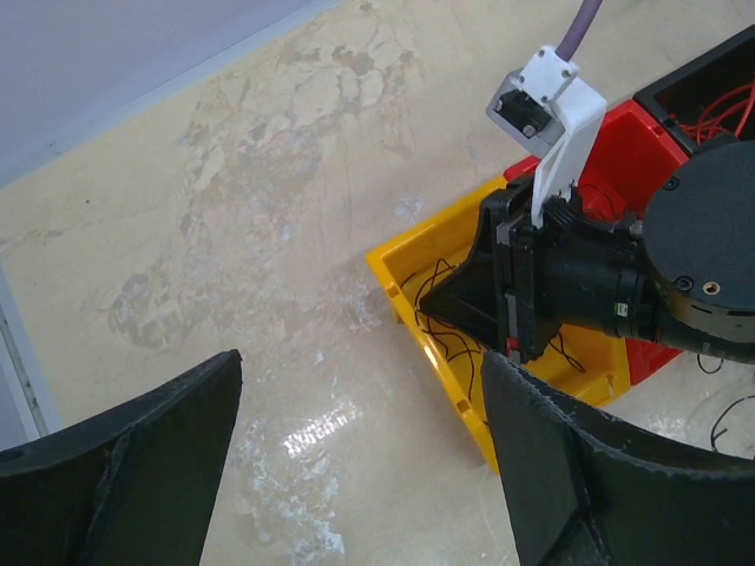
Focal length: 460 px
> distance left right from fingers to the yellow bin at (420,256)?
37 mm right
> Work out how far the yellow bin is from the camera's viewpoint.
362 mm
